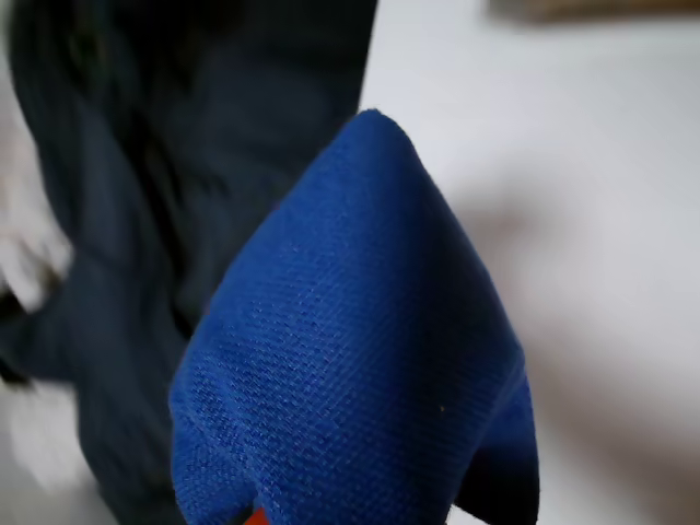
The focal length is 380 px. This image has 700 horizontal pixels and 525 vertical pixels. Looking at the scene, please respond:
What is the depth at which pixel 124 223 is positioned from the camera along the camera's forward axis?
0.529 m

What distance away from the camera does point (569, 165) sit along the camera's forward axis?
8.74 inches

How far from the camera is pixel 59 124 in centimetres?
64.0

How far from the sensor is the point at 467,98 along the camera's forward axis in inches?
10.06

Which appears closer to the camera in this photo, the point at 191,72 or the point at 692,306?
the point at 692,306

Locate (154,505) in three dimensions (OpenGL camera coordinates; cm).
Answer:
(-33.1, -40.9, -65.1)

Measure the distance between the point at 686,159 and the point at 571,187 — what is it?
53mm

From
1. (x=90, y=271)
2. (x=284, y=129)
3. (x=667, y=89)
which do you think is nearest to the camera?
(x=667, y=89)

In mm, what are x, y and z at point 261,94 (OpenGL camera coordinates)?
(-88, 178, -392)

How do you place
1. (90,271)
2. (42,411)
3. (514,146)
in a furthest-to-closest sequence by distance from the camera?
(42,411) → (90,271) → (514,146)

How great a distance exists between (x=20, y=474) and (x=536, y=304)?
1.302m

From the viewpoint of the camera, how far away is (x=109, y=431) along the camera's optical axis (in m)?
0.591

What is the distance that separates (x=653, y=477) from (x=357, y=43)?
1.219 ft

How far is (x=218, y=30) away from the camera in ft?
1.313

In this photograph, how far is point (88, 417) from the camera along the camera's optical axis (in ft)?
2.055

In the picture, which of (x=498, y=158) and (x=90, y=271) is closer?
(x=498, y=158)

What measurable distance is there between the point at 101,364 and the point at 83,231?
200 mm

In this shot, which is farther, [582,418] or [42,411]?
[42,411]

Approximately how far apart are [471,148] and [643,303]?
0.136 m

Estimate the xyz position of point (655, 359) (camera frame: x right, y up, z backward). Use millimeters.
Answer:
(167, -50, -205)

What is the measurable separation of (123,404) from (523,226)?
0.584 m

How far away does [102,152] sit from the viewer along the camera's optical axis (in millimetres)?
549

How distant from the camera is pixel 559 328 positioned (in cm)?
23.5
